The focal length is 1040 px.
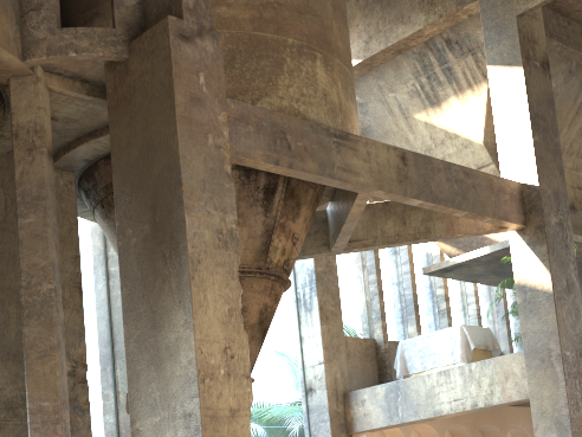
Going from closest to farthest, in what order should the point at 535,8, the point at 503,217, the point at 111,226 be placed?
1. the point at 111,226
2. the point at 503,217
3. the point at 535,8

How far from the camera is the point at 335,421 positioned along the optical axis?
1734cm

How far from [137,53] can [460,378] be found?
7947mm

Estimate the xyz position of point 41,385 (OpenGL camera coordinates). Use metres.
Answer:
(-2.34, -1.56, -9.67)

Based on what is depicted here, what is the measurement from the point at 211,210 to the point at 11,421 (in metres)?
3.81

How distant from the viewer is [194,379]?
905cm

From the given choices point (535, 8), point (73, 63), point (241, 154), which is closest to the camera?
point (73, 63)

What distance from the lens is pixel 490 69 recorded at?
15.9m

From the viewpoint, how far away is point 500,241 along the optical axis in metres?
18.4

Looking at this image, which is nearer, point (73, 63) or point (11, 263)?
point (73, 63)

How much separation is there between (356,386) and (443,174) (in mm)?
5513

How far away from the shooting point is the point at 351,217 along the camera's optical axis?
13782 mm

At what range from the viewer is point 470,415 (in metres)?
19.4

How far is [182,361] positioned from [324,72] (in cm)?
499

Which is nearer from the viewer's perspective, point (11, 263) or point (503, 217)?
point (11, 263)

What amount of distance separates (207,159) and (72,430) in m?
4.10

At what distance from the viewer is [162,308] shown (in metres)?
9.53

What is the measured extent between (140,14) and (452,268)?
9.61 metres

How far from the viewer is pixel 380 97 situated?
18466 mm

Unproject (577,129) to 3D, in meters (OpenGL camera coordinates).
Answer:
(5.14, 1.55, -19.11)

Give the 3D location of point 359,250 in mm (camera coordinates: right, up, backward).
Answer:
(995, -476, -15327)

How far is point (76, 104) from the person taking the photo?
11593mm

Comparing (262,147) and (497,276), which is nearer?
(262,147)
